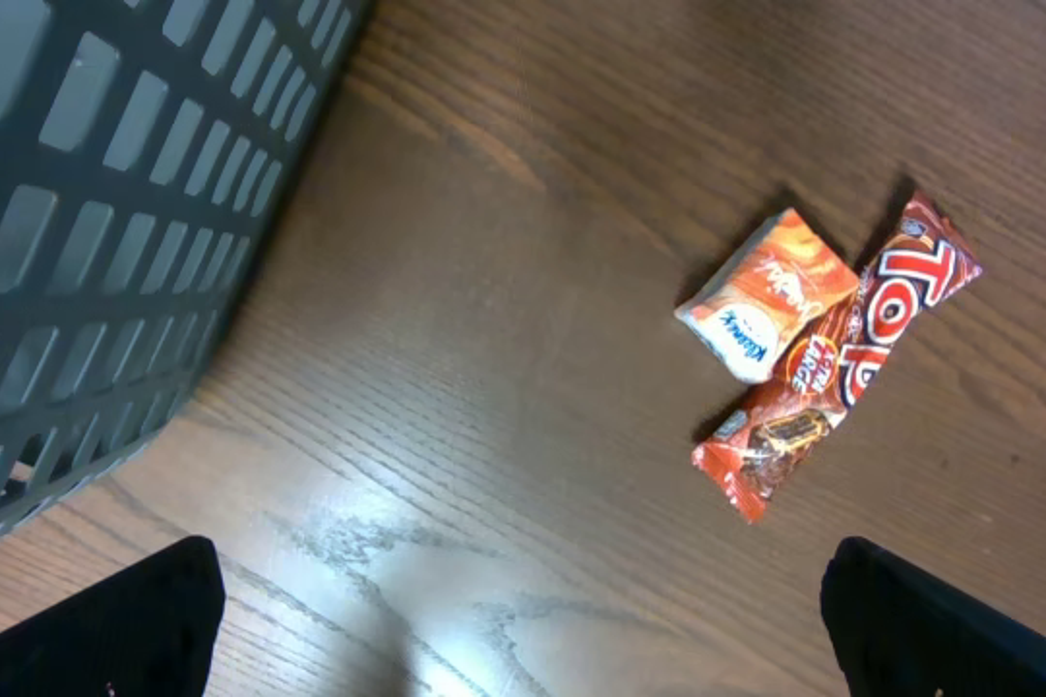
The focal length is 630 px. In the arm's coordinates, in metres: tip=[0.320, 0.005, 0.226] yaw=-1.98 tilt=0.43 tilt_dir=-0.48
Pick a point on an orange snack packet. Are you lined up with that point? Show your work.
Orange snack packet: pixel (783, 279)
Where the gripper would land: (501, 400)
Error right in the image ≈ 0.133 m
Error up in the image ≈ 0.062 m
Image right, in the arm's axes = (cos(yaw), sin(yaw)) = (cos(-1.98), sin(-1.98)) = (-0.398, -0.917)
Image up, in the arm's axes = (-sin(yaw), cos(yaw)) = (0.917, -0.398)
Move = error right × image right + error up × image up = 0.133 × (-0.398, -0.917) + 0.062 × (0.917, -0.398) = (0.004, -0.147) m
New position = tip + move = (0.320, 0.005) + (0.004, -0.147) = (0.324, -0.142) m
Distance to move = √(0.004² + (-0.147)²) = 0.147 m
Lined up (within 0.02 m)? 0.147 ≥ 0.02, so no
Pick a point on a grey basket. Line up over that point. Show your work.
Grey basket: pixel (103, 117)
Where the gripper would land: (501, 400)
Error right in the image ≈ -0.096 m
Error up in the image ≈ 0.087 m
Image right, in the arm's axes = (cos(yaw), sin(yaw)) = (cos(-1.98), sin(-1.98)) = (-0.398, -0.917)
Image up, in the arm's axes = (-sin(yaw), cos(yaw)) = (0.917, -0.398)
Move = error right × image right + error up × image up = -0.096 × (-0.398, -0.917) + 0.087 × (0.917, -0.398) = (0.118, 0.053) m
New position = tip + move = (0.320, 0.005) + (0.118, 0.053) = (0.438, 0.058) m
Distance to move = √(0.118² + 0.053²) = 0.129 m
Lined up before the move (within 0.02 m)? 0.129 ≥ 0.02, so no
